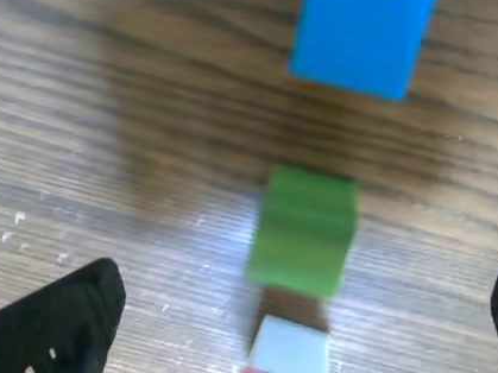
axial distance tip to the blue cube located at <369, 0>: 0.6 inches
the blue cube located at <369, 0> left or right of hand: right
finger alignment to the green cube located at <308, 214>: right: 0.0 inches; up: 0.6 inches
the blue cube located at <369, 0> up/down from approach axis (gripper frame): up: 2.6 inches
